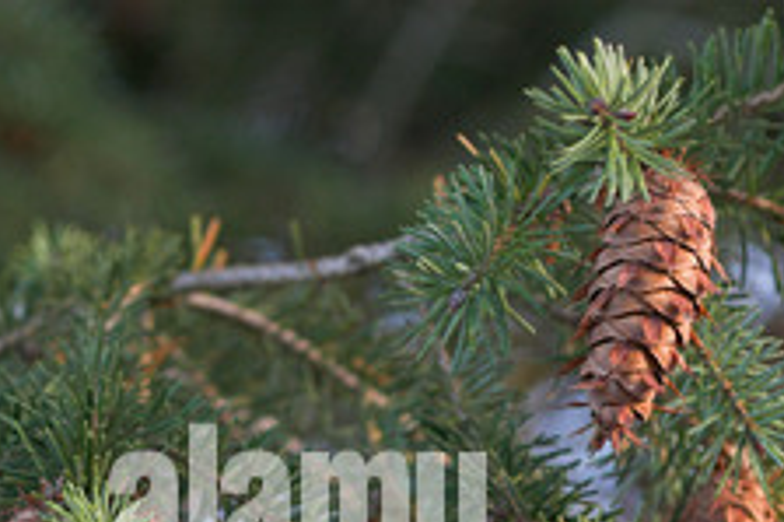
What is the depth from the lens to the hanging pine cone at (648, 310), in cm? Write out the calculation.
Opposite edges: (678, 171), (617, 449)
Real size across the view ≈ 6.7 cm
Size in pixels = √((678 − 617)² + (449 − 171)²) = 285 px
Focal length ≈ 4200 px
Distance from the camera = focal length × real size ÷ size in pixels = 4200 × 6.7 ÷ 285 = 98.7 cm
